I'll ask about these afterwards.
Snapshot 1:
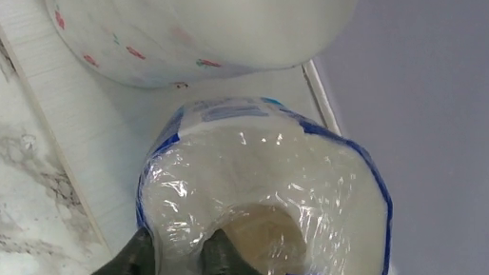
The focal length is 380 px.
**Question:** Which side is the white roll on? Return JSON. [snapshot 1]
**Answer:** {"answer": "left"}

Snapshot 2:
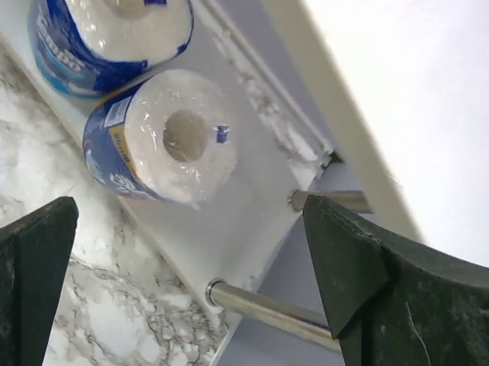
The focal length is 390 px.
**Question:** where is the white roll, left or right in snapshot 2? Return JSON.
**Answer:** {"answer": "left"}

